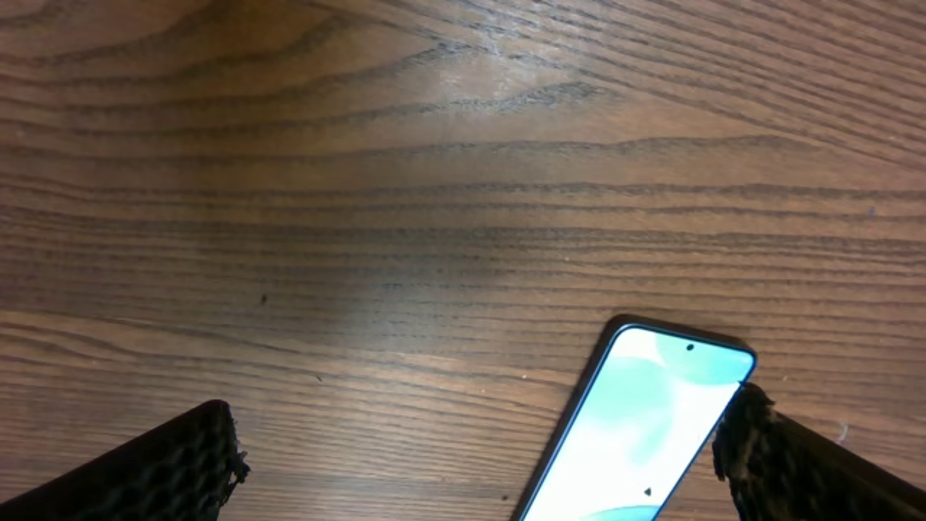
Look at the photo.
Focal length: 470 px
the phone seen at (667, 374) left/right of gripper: right
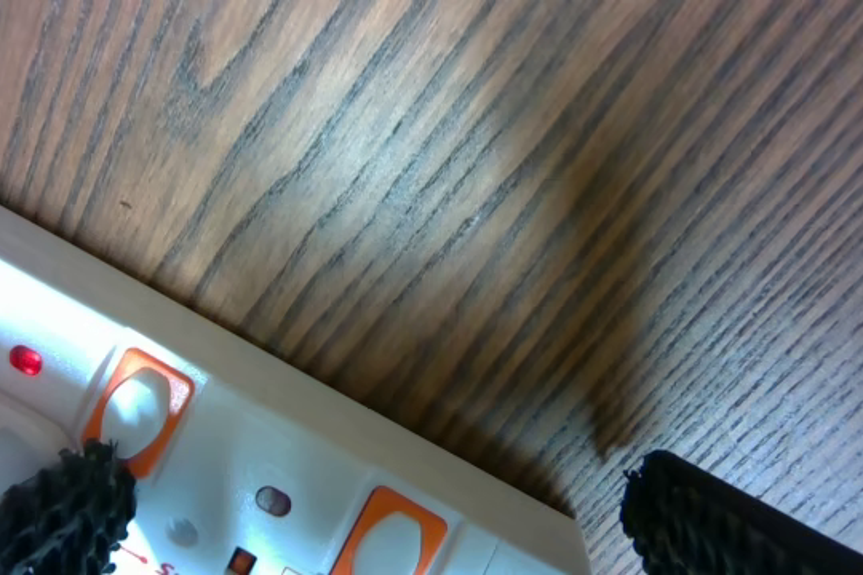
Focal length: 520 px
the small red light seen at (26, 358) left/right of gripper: left
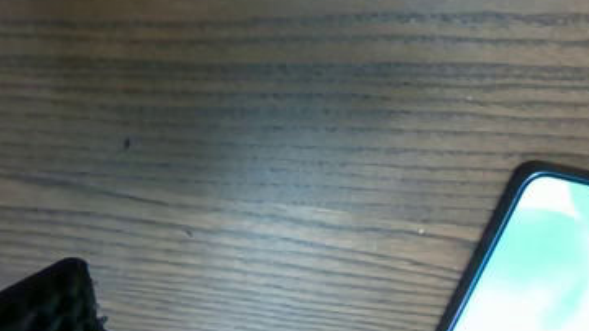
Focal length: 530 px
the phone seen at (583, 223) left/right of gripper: right
